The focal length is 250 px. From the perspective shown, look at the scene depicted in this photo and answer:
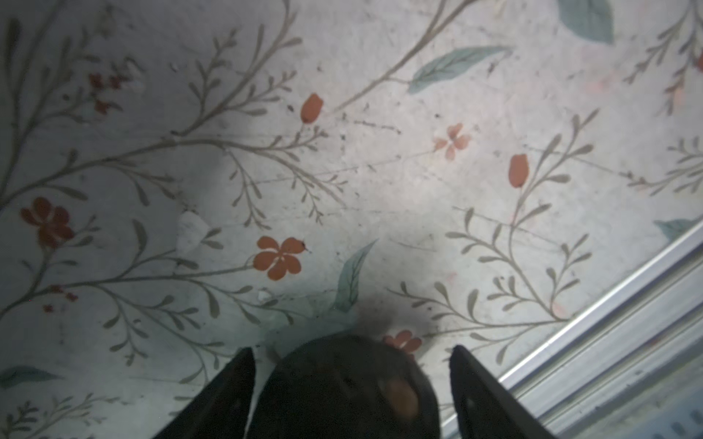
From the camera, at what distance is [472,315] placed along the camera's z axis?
103mm

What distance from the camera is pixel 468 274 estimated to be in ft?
0.315

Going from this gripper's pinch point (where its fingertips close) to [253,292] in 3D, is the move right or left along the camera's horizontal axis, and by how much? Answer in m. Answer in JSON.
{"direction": "left", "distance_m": 0.036}

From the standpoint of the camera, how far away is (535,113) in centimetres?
7.8

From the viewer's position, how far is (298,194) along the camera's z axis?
8.2cm

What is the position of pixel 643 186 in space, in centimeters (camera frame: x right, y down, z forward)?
(10.4, -1.1, 8.8)

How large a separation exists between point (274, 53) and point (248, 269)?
0.217 ft

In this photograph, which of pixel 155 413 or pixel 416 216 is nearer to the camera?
pixel 416 216

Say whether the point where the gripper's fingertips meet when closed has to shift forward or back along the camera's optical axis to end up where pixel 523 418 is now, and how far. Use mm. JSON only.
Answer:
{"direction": "back", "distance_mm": 32}

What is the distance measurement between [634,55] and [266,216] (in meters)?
0.123

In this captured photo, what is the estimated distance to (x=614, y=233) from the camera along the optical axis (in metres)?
0.094

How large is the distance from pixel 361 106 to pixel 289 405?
9.1 cm

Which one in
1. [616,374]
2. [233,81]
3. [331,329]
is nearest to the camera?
[233,81]

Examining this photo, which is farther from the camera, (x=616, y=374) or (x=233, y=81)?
(x=616, y=374)

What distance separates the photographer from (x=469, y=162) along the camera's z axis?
82 mm

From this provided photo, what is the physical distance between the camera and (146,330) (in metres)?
0.096

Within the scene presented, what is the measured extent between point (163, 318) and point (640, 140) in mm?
180

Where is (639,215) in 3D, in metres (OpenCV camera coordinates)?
(0.107, -0.001, 0.092)

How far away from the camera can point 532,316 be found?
0.345 ft

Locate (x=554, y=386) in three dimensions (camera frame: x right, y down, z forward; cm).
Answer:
(10.0, 7.7, 12.1)

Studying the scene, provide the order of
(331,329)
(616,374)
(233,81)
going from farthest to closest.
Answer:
(616,374), (331,329), (233,81)

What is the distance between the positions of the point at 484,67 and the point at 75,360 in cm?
17.9

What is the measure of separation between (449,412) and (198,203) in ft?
0.472

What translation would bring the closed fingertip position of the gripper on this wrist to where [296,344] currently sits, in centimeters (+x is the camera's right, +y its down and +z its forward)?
(-2.2, -0.2, 0.9)

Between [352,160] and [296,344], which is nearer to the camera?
[352,160]

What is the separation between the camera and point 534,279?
99mm

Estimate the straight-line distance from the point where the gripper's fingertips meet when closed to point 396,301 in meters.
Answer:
0.028
